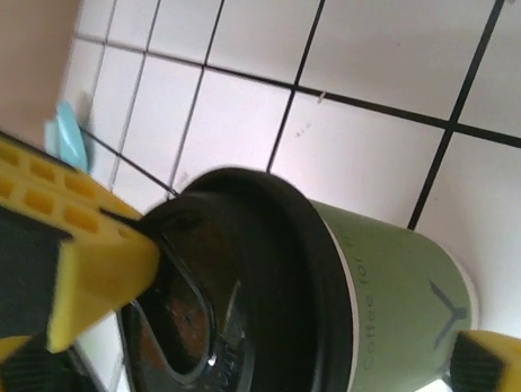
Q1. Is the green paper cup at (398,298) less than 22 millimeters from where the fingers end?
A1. No.

